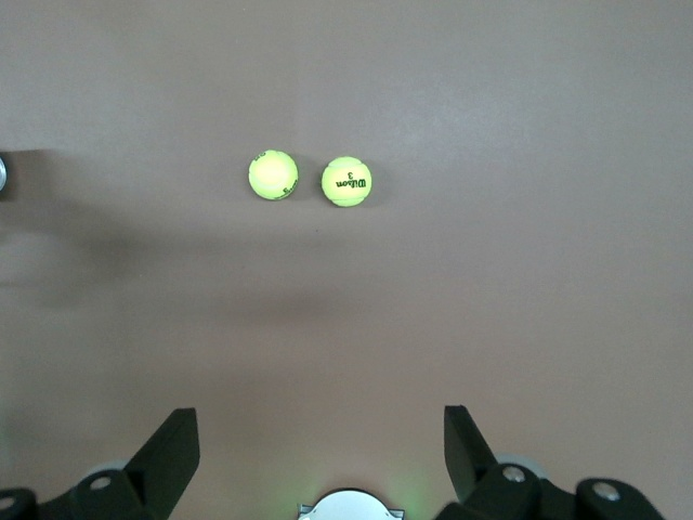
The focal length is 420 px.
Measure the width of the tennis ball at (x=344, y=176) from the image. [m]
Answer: approx. 0.065m
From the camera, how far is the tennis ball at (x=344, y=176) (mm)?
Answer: approx. 553mm
